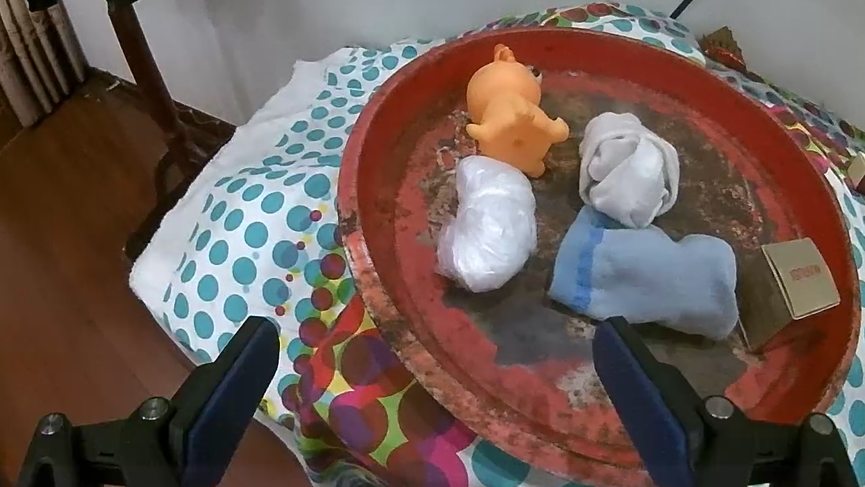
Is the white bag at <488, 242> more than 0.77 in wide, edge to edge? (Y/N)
Y

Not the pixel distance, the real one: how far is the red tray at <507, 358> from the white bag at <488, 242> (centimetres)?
approximately 5 cm

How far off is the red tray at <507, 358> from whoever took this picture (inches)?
approximately 7 in

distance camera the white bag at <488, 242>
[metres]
approximately 0.17 m

